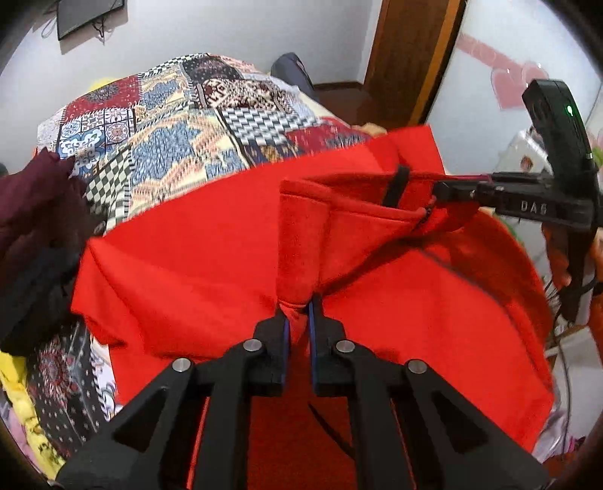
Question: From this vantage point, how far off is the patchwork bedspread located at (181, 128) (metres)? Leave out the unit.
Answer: 0.305

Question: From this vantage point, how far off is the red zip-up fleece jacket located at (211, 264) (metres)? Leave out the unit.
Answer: 0.175

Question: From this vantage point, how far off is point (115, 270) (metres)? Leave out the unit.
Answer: 0.145

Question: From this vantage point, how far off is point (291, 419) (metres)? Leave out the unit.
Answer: 0.102

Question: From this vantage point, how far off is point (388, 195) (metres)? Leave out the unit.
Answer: 0.164

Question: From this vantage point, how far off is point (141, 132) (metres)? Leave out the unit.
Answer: 0.312

